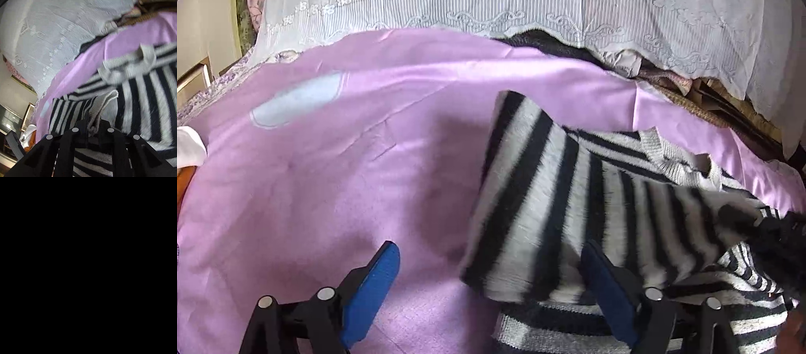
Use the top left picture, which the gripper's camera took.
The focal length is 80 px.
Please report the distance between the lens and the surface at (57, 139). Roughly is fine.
Around 0.07 m.

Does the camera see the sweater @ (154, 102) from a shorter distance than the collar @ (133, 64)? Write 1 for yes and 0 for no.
1

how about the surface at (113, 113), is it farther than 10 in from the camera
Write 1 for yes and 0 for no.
0

